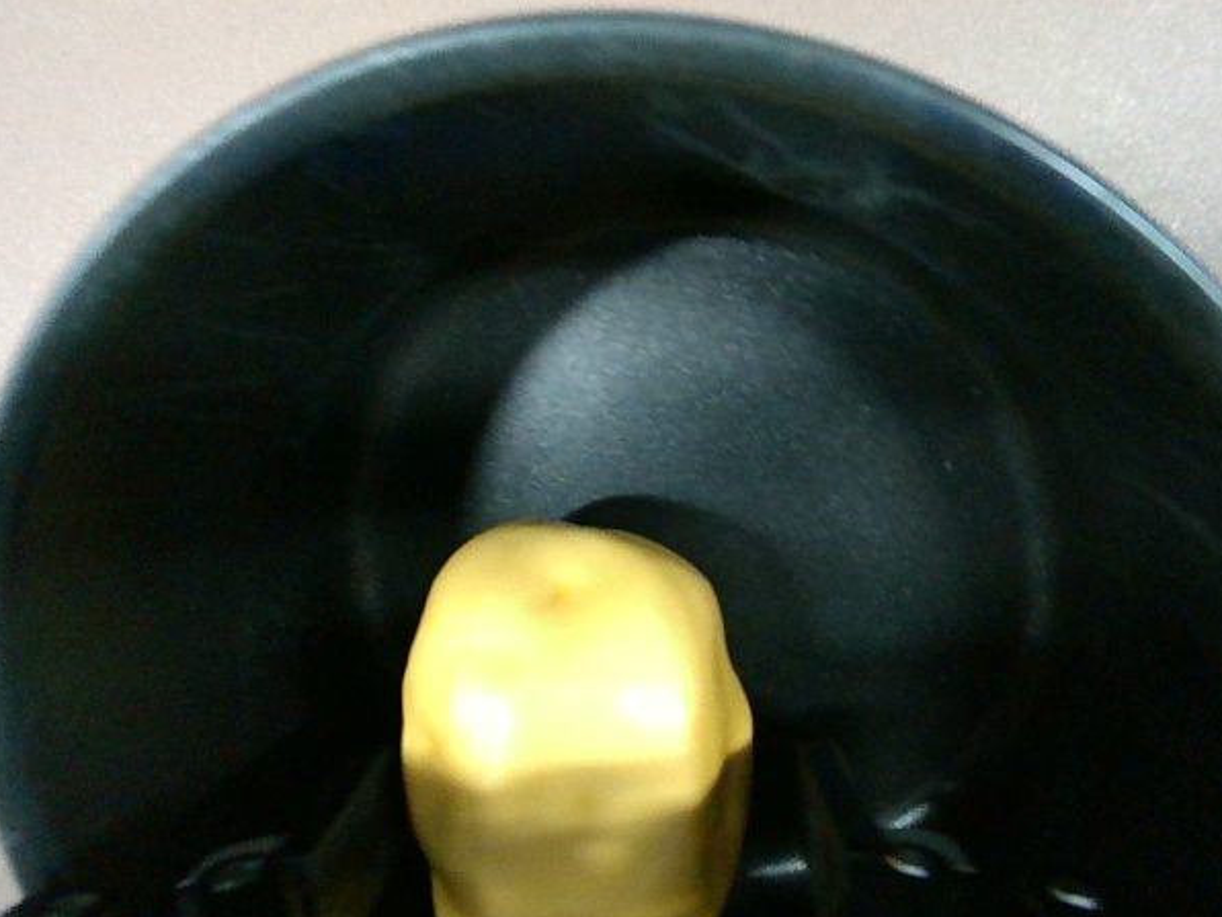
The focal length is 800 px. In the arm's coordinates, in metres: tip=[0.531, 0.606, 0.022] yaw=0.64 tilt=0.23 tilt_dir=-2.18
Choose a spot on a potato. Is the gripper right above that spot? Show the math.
Potato: at (573, 743)
Going straight down, the gripper lands at: (598, 768)
Offset right in the picture ≈ 0.007 m (as if seen from straight overhead; perspective puts the point's pixel left of the landing spot)
Offset up in the picture ≈ 0.026 m
Picture right, in the arm's axes = (cos(yaw), sin(yaw)) = (cos(0.64), sin(0.64)) = (0.802, 0.597)
Picture up, in the arm's axes = (-sin(yaw), cos(yaw)) = (-0.597, 0.802)
Move = offset right × picture right + offset up × picture up = 0.007 × (0.802, 0.597) + 0.026 × (-0.597, 0.802) = (-0.010, 0.025) m
Target = tip + move = (0.531, 0.606) + (-0.010, 0.025) = (0.521, 0.631) m
Length of the move = √((-0.010)² + 0.025²) = 0.027 m
Lined up (within 0.02 m)? 0.027 ≥ 0.02, so no
